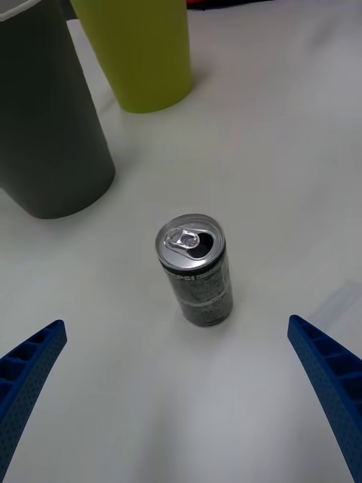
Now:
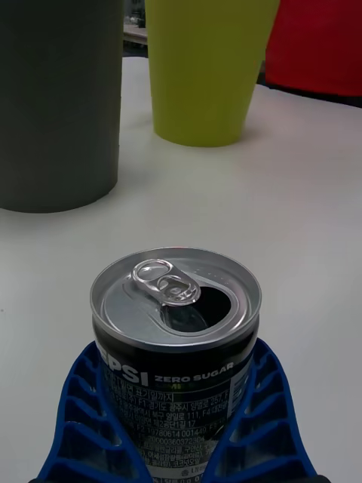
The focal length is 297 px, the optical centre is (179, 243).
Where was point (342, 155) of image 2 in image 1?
[281, 67]
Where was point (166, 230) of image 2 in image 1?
[165, 192]
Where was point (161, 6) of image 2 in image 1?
[87, 7]
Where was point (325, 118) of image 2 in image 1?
[262, 27]
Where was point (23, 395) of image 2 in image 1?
[129, 313]
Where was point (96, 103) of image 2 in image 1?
[83, 125]
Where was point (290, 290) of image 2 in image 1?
[258, 202]
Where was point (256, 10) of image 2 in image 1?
out of view
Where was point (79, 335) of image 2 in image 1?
[142, 275]
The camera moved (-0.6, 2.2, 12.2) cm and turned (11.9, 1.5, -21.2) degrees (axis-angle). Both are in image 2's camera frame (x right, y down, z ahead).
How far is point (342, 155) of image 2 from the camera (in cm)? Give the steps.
Same point in image 1: (281, 67)
Lens distortion: small
Corrected for the turn = (281, 67) rotated by (-11.9, -1.5, 21.2) degrees = (306, 184)
Parallax in x = 306 - 342 = -36 px
Pixels from centre = 306 - 179 = 127 px
Depth = (focal length * move right - pixels from centre * move ahead) / parallax = (297 * (-0.6) - 127 * 12.2) / (-36) = (-178.2 - 1549.4) / (-36) = -1727.6 / (-36) = 48.0 cm
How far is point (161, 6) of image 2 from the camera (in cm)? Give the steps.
Same point in image 1: (87, 7)
Lens distortion: small
Corrected for the turn = (87, 7) rotated by (-11.9, -1.5, 21.2) degrees = (161, 77)
Parallax in y = 77 - 6 = 71 px
Pixels from centre = 77 - 243 = -166 px
Depth = (focal length * move down - pixels from centre * move ahead) / parallax = (297 * 2.2 - (-166) * 12.2) / 71 = (653.4 - (-2025.2)) / 71 = 2678.6 / 71 = 37.7 cm
